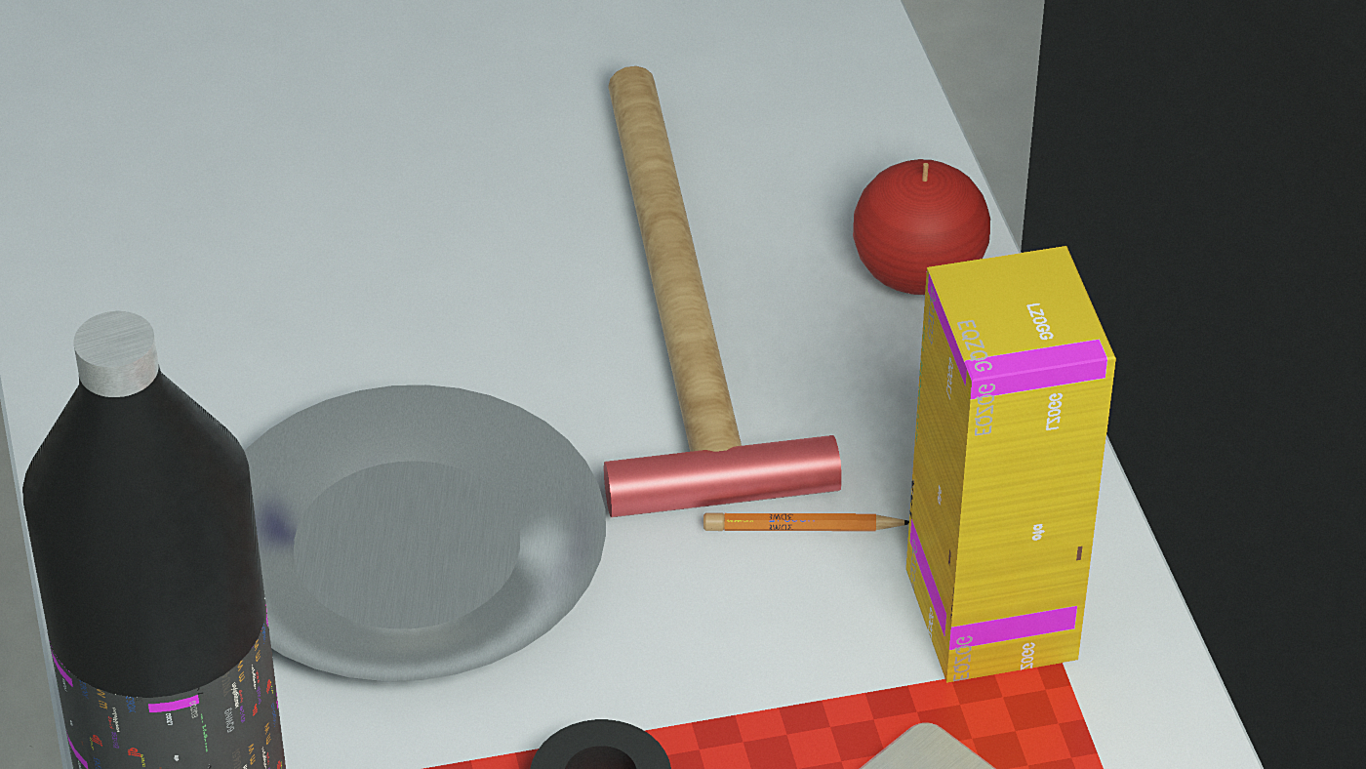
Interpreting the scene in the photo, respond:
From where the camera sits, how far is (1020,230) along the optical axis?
310.1 centimetres

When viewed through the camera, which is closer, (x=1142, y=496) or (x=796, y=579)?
(x=796, y=579)

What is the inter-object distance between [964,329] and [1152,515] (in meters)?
0.85

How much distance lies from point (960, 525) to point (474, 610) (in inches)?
9.55

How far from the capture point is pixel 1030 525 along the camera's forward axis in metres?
1.56

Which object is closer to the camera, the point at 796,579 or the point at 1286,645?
the point at 796,579

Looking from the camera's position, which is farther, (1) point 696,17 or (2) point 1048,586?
(1) point 696,17

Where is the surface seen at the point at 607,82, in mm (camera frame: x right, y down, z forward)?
(-41, -162, 1919)

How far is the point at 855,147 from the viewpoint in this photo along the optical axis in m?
1.88

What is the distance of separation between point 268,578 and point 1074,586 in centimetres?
37.1

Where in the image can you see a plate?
(420, 531)

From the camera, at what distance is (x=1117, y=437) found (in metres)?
2.37

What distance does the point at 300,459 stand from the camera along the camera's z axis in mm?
1708

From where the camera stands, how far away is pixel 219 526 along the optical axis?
1.37 m

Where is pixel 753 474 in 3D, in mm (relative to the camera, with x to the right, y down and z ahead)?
(33, 43, 1686)

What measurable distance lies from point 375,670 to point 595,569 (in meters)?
0.12

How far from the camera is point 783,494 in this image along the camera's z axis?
5.558 feet

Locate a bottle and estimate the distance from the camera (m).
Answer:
(150, 569), 1.363 m

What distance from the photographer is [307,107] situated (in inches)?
74.96
